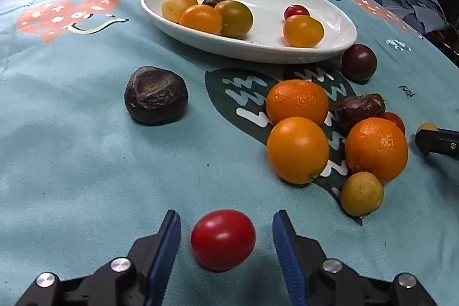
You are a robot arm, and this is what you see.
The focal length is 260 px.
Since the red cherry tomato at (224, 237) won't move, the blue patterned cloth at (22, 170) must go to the right in the image to meet it.
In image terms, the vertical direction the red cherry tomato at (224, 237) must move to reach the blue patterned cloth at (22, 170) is up.
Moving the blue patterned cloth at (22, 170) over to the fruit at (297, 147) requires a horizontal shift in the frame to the right.
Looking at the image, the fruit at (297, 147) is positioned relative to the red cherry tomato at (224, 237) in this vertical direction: up.
